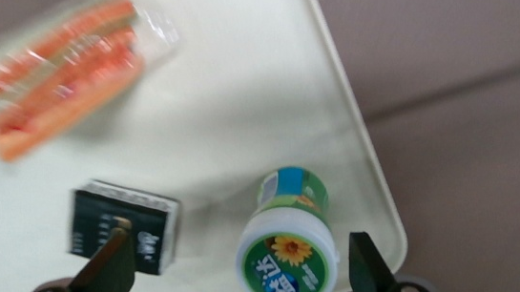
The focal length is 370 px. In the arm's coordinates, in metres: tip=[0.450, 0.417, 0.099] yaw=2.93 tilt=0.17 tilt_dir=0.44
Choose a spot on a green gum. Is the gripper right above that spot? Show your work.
Green gum: at (287, 262)
Going straight down, the gripper lands at: (276, 148)
Gap right in the image ≈ 0.015 m
Gap up in the image ≈ -0.034 m
Image right, in the arm's axes = (cos(yaw), sin(yaw)) = (cos(2.93), sin(2.93)) = (-0.978, 0.210)
Image up, in the arm's axes = (-sin(yaw), cos(yaw)) = (-0.210, -0.978)
Move = gap right * image right + gap up * image up = 0.015 * (-0.978, 0.210) + (-0.034) * (-0.210, -0.978) = (-0.008, 0.036) m
Target = tip + move = (0.450, 0.417) + (-0.008, 0.036) = (0.442, 0.453) m
Length of the move = sqrt((-0.008)^2 + 0.036^2) = 0.037 m
Lined up (within 0.02 m)? 0.037 >= 0.02, so no
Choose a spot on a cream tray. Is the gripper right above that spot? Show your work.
Cream tray: at (244, 101)
Going straight down, the gripper lands at: (276, 148)
Gap right in the image ≈ -0.021 m
Gap up in the image ≈ 0.033 m
Image right, in the arm's axes = (cos(yaw), sin(yaw)) = (cos(2.93), sin(2.93)) = (-0.978, 0.210)
Image up, in the arm's axes = (-sin(yaw), cos(yaw)) = (-0.210, -0.978)
Move = gap right * image right + gap up * image up = -0.021 * (-0.978, 0.210) + 0.033 * (-0.210, -0.978) = (0.014, -0.037) m
Target = tip + move = (0.450, 0.417) + (0.014, -0.037) = (0.464, 0.380) m
Length of the move = sqrt(0.014^2 + (-0.037)^2) = 0.040 m
Lined up (within 0.02 m)? 0.040 >= 0.02, so no
